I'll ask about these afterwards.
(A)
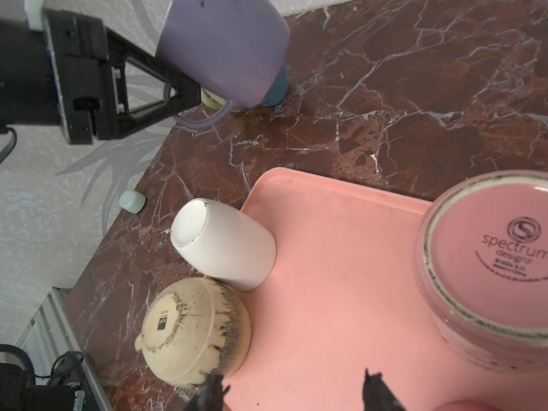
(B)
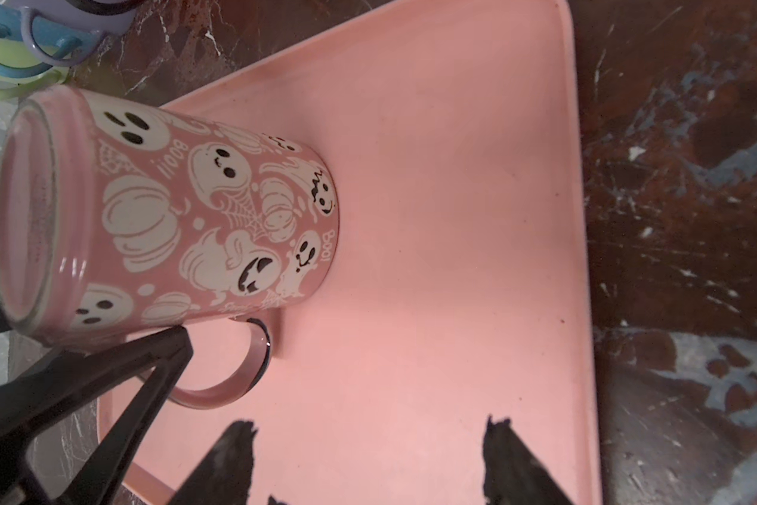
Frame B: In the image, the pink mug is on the left.
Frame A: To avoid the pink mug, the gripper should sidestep left.
